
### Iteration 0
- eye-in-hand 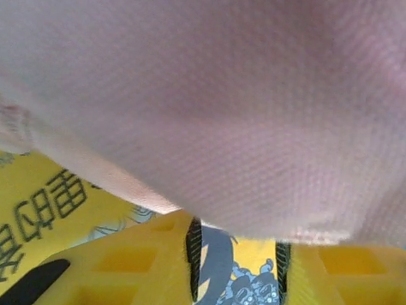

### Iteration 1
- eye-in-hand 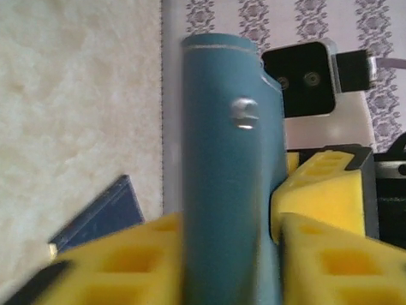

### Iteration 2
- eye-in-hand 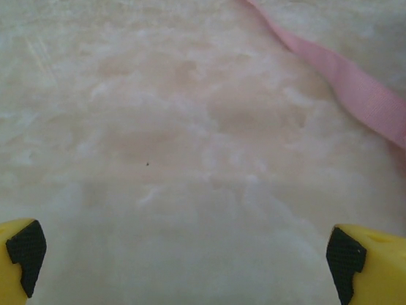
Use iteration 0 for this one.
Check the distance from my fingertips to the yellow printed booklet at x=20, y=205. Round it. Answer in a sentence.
The Euclidean distance from the gripper fingertips to the yellow printed booklet at x=20, y=205 is 9 centimetres.
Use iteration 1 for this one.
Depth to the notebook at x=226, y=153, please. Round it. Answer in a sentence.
The estimated depth of the notebook at x=226, y=153 from the camera is 7 centimetres.
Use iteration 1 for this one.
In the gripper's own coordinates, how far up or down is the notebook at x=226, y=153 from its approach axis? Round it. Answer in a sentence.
On the wrist cam picture, the notebook at x=226, y=153 is away from where the fingers aim, vertically, by 3 centimetres up.
